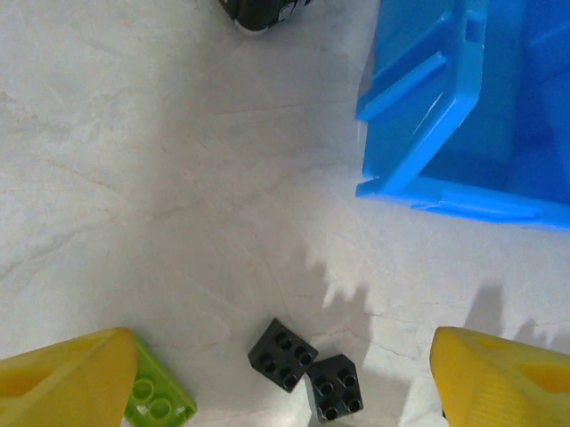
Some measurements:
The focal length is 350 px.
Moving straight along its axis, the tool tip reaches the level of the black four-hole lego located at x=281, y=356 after 88 mm.
